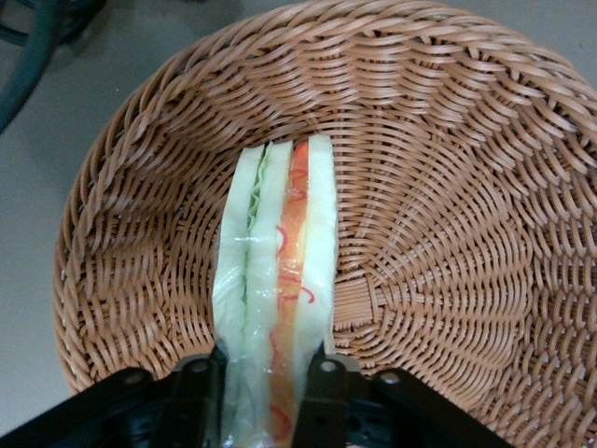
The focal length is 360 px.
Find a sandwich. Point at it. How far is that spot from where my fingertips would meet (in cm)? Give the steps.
Where the fingertips would meet: at (274, 345), depth: about 16.3 cm
Sandwich: at (275, 280), depth: about 13.5 cm
Forward = object depth - fingertip depth = 13.5 - 16.3 = -2.8 cm
Right of the fingertips: about 0.3 cm
Down from the fingertips: about -3.3 cm
Distance = sqrt(forward^2 + right^2 + down^2) = sqrt((-2.8)^2 + 0.3^2 + (-3.3)^2) = 4.3 cm
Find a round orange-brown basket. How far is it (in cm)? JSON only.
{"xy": [466, 233], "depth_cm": 19.9}
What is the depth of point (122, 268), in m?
0.194
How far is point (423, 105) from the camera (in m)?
0.187
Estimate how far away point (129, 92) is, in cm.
21.0
